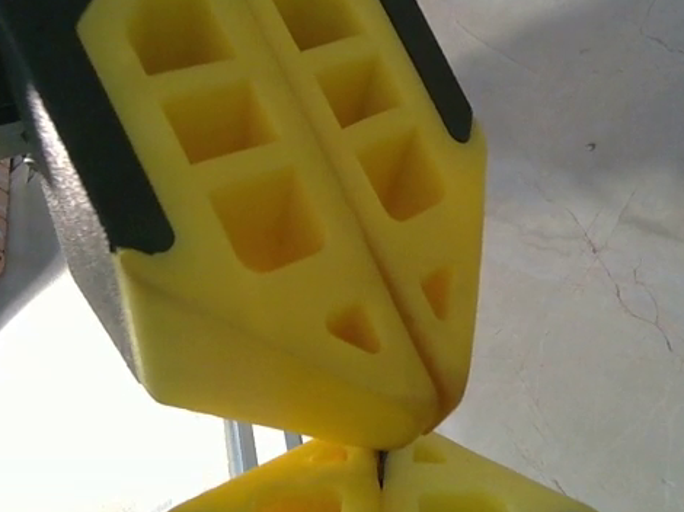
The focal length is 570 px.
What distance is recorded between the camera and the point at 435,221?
7.1 cm

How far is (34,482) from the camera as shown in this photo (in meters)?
0.410

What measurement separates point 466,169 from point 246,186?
0.031m

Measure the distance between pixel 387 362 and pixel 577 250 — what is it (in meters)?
0.208

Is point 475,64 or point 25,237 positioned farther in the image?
point 25,237

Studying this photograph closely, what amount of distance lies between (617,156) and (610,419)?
0.384 feet

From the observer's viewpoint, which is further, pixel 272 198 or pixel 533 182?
pixel 533 182

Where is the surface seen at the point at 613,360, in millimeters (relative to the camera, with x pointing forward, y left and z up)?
(218, -106, -41)

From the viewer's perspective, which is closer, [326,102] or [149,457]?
[326,102]

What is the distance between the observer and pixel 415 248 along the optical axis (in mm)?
67

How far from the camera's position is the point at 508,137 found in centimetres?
29.2

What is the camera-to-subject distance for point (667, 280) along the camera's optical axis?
0.218m

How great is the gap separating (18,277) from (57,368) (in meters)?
0.161

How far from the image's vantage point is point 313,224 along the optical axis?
0.212 feet

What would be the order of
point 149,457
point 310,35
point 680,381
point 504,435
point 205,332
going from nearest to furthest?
1. point 205,332
2. point 310,35
3. point 680,381
4. point 504,435
5. point 149,457

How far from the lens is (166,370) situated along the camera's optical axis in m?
0.064

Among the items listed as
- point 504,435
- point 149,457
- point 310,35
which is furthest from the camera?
point 149,457

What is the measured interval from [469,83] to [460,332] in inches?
11.21

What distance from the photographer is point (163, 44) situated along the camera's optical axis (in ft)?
0.219

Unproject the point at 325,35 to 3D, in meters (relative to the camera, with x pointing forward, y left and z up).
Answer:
(0.079, 0.002, 0.031)

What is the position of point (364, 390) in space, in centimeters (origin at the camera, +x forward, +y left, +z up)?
(6.1, -0.2, -1.4)

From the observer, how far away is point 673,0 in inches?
10.56
